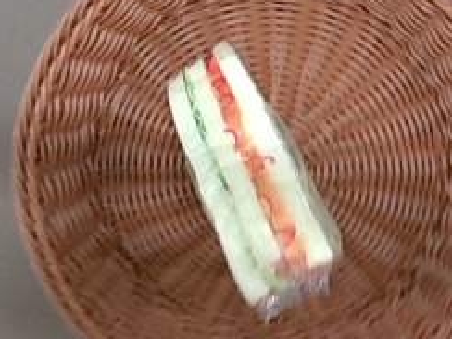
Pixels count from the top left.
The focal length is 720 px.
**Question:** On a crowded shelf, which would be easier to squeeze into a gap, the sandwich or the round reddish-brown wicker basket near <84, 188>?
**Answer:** The sandwich

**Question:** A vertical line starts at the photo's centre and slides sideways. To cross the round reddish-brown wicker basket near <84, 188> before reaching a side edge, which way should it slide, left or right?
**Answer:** Left

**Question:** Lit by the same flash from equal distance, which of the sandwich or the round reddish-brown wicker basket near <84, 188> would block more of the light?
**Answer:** The round reddish-brown wicker basket

